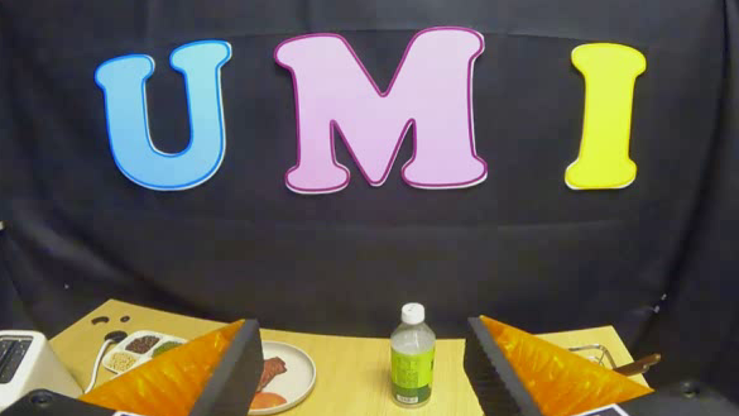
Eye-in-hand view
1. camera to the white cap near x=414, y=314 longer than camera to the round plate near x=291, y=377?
nope
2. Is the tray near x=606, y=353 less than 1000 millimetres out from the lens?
yep
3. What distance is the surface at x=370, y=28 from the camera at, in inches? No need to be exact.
approx. 26 inches
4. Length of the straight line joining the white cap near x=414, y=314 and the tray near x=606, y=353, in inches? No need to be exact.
approx. 16 inches
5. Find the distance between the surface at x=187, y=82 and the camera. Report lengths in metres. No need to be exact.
approx. 0.70 metres
